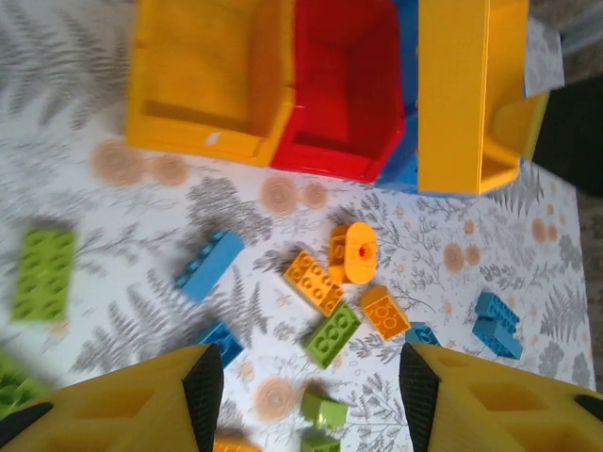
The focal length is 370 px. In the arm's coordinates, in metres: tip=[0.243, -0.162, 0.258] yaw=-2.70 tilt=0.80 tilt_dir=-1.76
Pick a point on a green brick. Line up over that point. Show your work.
Green brick: pixel (49, 250)
Where the gripper would land: (158, 313)
Gap right in the image ≈ -0.077 m
Gap up in the image ≈ 0.048 m
Image right, in the arm's axes = (cos(yaw), sin(yaw)) = (cos(-2.70), sin(-2.70)) = (-0.904, -0.427)
Image up, in the arm's axes = (-sin(yaw), cos(yaw)) = (0.427, -0.904)
Move = gap right × image right + gap up × image up = -0.077 × (-0.904, -0.427) + 0.048 × (0.427, -0.904) = (0.090, -0.011) m
New position = tip + move = (0.243, -0.162) + (0.090, -0.011) = (0.333, -0.173) m
Length of the move = √(0.090² + (-0.011)²) = 0.091 m
Lined up to begin with (within 0.02 m)? 0.091 ≥ 0.02, so no
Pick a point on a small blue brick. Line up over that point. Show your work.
Small blue brick: pixel (219, 333)
Where the gripper would land: (158, 313)
Gap right in the image ≈ 0.046 m
Gap up in the image ≈ -0.019 m
Image right, in the arm's axes = (cos(yaw), sin(yaw)) = (cos(-2.70), sin(-2.70)) = (-0.904, -0.427)
Image up, in the arm's axes = (-sin(yaw), cos(yaw)) = (0.427, -0.904)
Move = gap right × image right + gap up × image up = 0.046 × (-0.904, -0.427) + (-0.019) × (0.427, -0.904) = (-0.050, -0.002) m
New position = tip + move = (0.243, -0.162) + (-0.050, -0.002) = (0.193, -0.164) m
Length of the move = √((-0.050)² + (-0.002)²) = 0.050 m
Lined up to begin with (within 0.02 m)? 0.050 ≥ 0.02, so no
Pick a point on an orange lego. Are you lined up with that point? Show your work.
Orange lego: pixel (304, 275)
Where the gripper would land: (158, 313)
Gap right in the image ≈ 0.128 m
Gap up in the image ≈ 0.030 m
Image right, in the arm's axes = (cos(yaw), sin(yaw)) = (cos(-2.70), sin(-2.70)) = (-0.904, -0.427)
Image up, in the arm's axes = (-sin(yaw), cos(yaw)) = (0.427, -0.904)
Move = gap right × image right + gap up × image up = 0.128 × (-0.904, -0.427) + 0.030 × (0.427, -0.904) = (-0.103, -0.082) m
New position = tip + move = (0.243, -0.162) + (-0.103, -0.082) = (0.140, -0.244) m
Length of the move = √((-0.103)² + (-0.082)²) = 0.132 m
Lined up (within 0.02 m)? 0.132 ≥ 0.02, so no
